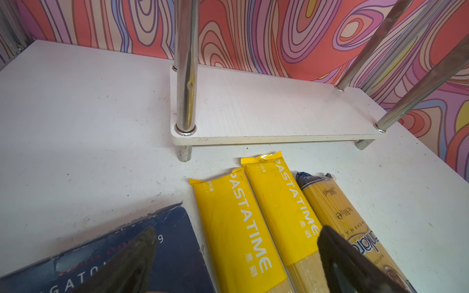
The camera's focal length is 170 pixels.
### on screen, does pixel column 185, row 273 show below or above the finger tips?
below

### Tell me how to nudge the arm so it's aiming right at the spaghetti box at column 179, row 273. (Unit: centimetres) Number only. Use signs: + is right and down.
-4.6, 6.7

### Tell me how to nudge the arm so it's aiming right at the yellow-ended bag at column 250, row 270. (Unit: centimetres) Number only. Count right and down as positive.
1.7, 11.5

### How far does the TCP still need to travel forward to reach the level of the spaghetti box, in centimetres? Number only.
1.8

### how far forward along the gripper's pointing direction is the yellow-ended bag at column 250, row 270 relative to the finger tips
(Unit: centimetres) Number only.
4.5

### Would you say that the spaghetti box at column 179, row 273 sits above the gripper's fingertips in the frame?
no

